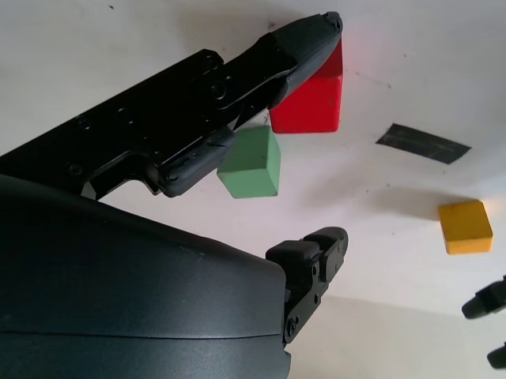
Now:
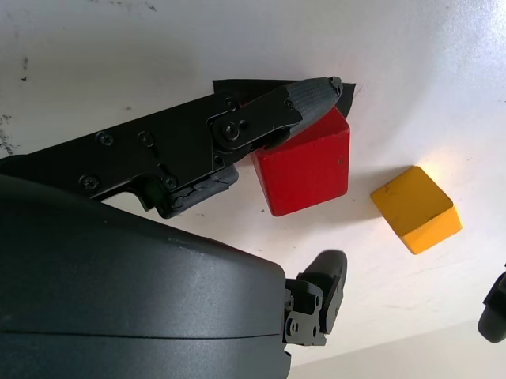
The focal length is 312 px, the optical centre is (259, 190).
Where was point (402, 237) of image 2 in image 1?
[447, 242]
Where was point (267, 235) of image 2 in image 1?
[358, 205]
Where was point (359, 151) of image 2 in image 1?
[448, 181]
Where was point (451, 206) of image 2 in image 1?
[490, 236]
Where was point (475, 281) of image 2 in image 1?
hidden
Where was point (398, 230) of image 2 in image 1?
[446, 237]
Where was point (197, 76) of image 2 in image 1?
[386, 118]
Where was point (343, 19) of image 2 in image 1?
[485, 116]
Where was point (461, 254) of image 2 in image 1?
[477, 267]
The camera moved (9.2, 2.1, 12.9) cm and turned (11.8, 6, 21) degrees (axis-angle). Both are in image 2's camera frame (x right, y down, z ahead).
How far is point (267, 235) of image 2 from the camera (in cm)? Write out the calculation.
In image 1: (358, 205)
Lens distortion: small
With the camera's turn undone = (358, 205) rotated by (-11.8, -6, -21) degrees = (336, 237)
Parallax in x = 336 - 267 = 69 px
Pixels from centre = 336 - 259 = 77 px
Depth = (focal length * move right - pixels from centre * move ahead) / parallax = (312 * 9.2 - 77 * 12.9) / 69 = (2870.4 - 993.3) / 69 = 1877.1 / 69 = 27.2 cm
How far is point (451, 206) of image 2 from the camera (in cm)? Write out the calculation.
In image 1: (490, 236)
Lens distortion: small
With the camera's turn undone = (490, 236) rotated by (-11.8, -6, -21) degrees = (460, 219)
Parallax in y = 219 - 206 = 13 px
Pixels from centre = 219 - 190 = 29 px
Depth = (focal length * move down - pixels from centre * move ahead) / parallax = (312 * 2.1 - 29 * 12.9) / 13 = (655.2 - 374.1) / 13 = 281.1 / 13 = 21.6 cm
